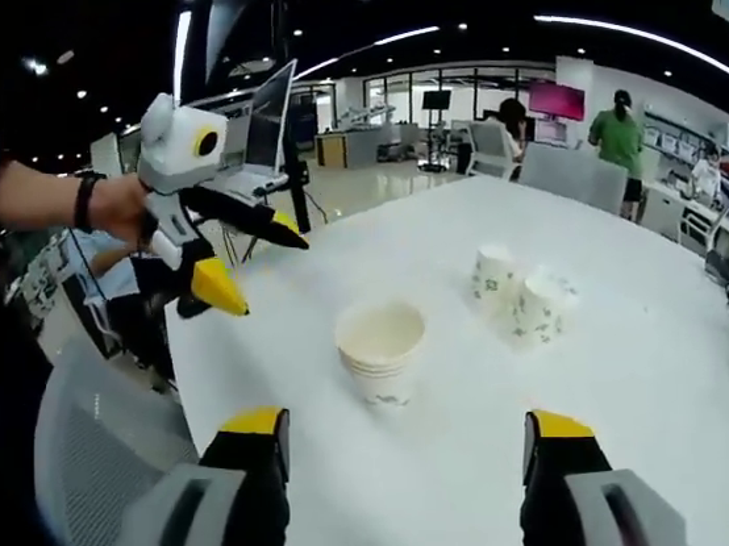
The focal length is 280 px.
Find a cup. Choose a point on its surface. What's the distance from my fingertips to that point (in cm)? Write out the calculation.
Where the fingertips would meet: at (428, 391), depth ≈ 12.8 cm
Cup: at (379, 336), depth ≈ 22.6 cm
Forward = object depth − fingertip depth = 22.6 − 12.8 = 9.8 cm
Right of the fingertips ≈ -3.3 cm
Down from the fingertips ≈ -0.8 cm
Straight-line distance = √(forward² + right² + down²) = √(9.8² + (-3.3)² + (-0.8)²) = 10.4 cm
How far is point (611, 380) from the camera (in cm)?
25.9
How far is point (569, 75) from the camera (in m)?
2.876
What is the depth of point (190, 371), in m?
0.277
